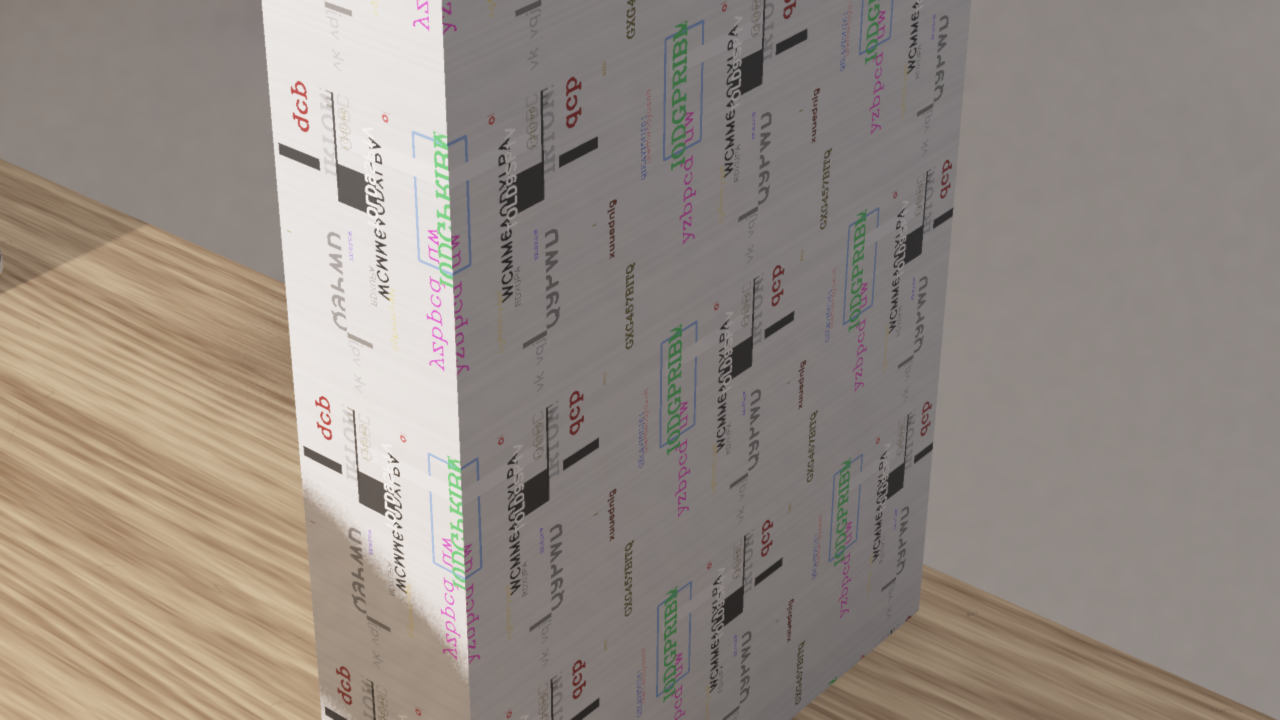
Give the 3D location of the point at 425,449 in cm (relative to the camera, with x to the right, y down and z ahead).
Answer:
(-4.9, 2.0, 52.3)

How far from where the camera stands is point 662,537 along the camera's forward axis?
23.51 inches

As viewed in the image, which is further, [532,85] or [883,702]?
[883,702]

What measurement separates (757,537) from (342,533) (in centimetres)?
13.1

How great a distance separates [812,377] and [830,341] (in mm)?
11

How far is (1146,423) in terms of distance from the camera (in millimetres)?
2062

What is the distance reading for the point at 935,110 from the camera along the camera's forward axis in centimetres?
63.5

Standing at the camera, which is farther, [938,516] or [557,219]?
[938,516]

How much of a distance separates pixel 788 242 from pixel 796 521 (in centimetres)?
9.4

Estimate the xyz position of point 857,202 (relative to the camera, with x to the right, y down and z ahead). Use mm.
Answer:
(58, -42, 618)

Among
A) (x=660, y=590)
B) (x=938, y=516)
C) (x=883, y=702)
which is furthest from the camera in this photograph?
(x=938, y=516)

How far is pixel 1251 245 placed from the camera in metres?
2.352

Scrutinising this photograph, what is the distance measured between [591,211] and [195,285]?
0.427m

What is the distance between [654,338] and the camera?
22.15 inches

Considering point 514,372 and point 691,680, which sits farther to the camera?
point 691,680

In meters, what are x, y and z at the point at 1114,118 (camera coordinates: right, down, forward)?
(0.537, -0.273, 2.611)

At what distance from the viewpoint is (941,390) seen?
82.99 inches

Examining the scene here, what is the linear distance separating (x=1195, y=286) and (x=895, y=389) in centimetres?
167.5

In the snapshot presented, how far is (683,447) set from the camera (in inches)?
23.25

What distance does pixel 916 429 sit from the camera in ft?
2.272

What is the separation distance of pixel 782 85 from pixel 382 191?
0.121 meters

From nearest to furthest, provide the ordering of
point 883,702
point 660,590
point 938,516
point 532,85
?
point 532,85 → point 660,590 → point 883,702 → point 938,516

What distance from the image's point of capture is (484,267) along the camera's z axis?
1.641 feet
